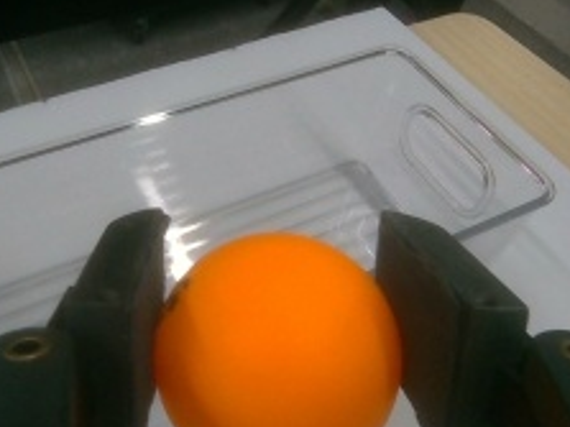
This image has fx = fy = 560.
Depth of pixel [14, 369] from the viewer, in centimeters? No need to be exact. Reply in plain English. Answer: The camera is separated from pixel [14, 369] by 6 centimeters.
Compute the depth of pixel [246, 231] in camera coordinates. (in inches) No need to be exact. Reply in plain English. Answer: From the lens, pixel [246, 231] is about 11 inches away.
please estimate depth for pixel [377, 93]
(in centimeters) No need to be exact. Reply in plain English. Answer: The distance between the lens and pixel [377, 93] is 27 centimeters.
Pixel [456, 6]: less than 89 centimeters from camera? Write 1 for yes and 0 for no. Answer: 0
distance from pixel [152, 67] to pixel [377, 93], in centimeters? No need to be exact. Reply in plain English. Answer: Pixel [152, 67] and pixel [377, 93] are 117 centimeters apart.
